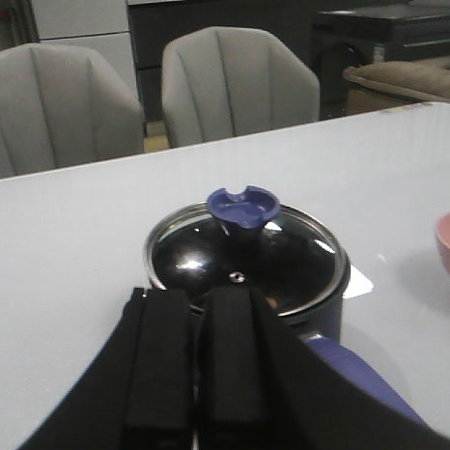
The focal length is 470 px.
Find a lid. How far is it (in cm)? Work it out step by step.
Pixel: (242, 239)
Edge pixels: (147, 241), (345, 257)
Size in pixels = sqrt((345 - 147)^2 + (257 - 241)^2) = 199 px
True size ≈ 17.0 cm
Distance = focal length * true size / size in pixels = 470 * 17.0 / 199 = 40.2 cm
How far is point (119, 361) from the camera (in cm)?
8.7
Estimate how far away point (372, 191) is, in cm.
70.9
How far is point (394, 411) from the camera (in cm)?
7.3
